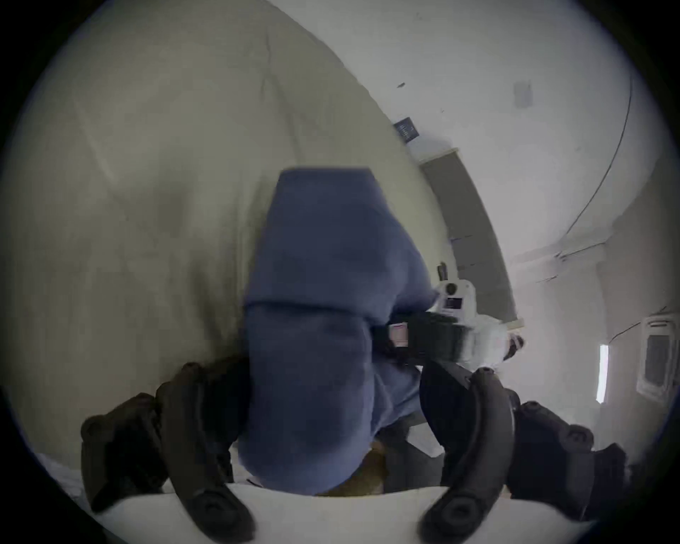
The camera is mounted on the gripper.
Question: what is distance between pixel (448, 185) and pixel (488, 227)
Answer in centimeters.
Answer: Roughly 37.1 cm in a straight line.

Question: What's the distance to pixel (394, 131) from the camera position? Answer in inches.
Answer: Around 34.1 in.

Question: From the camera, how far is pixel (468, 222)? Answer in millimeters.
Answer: Looks like 946 mm.

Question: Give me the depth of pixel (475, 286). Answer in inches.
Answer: About 33.9 in from the camera.

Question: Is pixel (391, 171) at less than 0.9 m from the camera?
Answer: yep

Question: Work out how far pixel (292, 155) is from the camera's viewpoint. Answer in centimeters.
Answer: It's 14.4 cm away.

